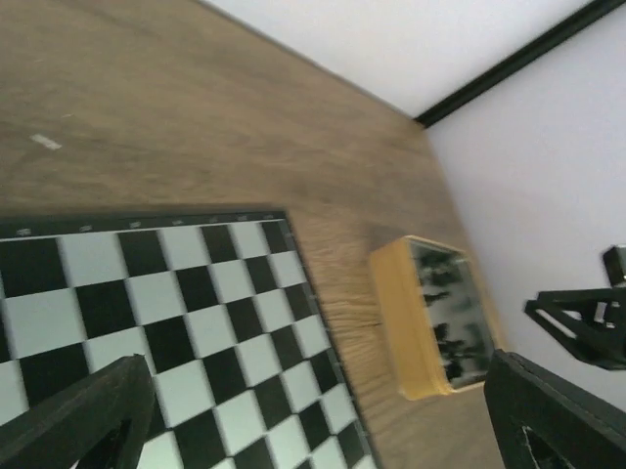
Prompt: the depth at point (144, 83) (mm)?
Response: About 333 mm from the camera.

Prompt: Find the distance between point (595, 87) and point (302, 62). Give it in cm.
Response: It comes to 55.3 cm.

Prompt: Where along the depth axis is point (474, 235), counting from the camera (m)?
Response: About 0.827 m.

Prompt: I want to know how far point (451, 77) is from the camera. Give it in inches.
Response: I'd say 31.0 in.

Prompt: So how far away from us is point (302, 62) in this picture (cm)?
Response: Approximately 56.1 cm.

